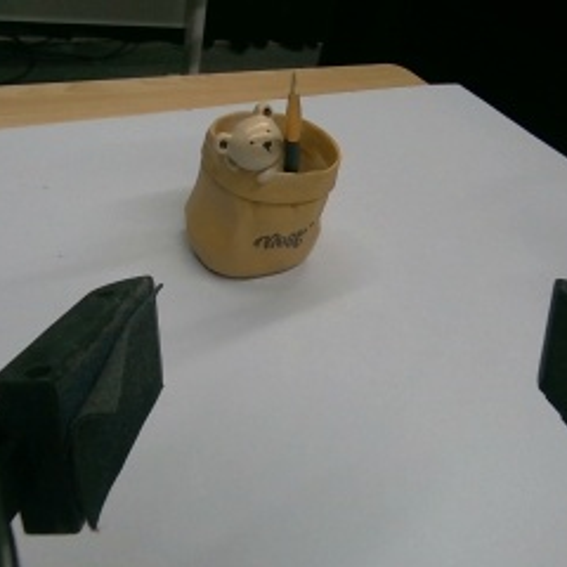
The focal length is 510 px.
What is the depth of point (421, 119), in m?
0.559
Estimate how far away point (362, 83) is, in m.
0.640
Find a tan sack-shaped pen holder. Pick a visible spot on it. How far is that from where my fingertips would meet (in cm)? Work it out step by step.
Where the fingertips would meet: at (344, 318), depth: about 11.4 cm
Tan sack-shaped pen holder: at (253, 209), depth: about 28.1 cm
Ahead = object depth - fingertip depth = 28.1 - 11.4 = 16.7 cm
Right of the fingertips: about -3.5 cm
Down from the fingertips: about -4.9 cm
Straight-line distance = sqrt(ahead^2 + right^2 + down^2) = sqrt(16.7^2 + (-3.5)^2 + (-4.9)^2) = 17.8 cm
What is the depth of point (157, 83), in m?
0.510
